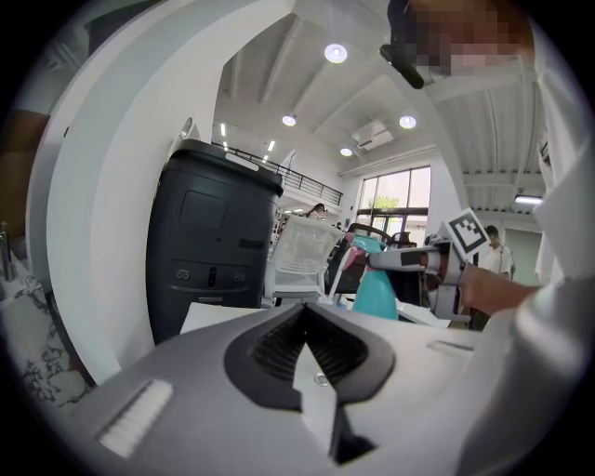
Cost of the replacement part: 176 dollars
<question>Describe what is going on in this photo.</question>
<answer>A wide-angle camera looks out over a gripper into a bright indoor space with a high white ceiling, round lights and a large window. A person close to the camera, with their face blurred, is by a second gripper that has a square black-and-white marker on it. Chairs and other people can be seen further back.</answer>
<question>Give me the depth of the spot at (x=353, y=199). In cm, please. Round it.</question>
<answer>roughly 628 cm</answer>
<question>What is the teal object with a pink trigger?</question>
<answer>A spray bottle</answer>
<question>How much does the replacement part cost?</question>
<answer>176 dollars</answer>
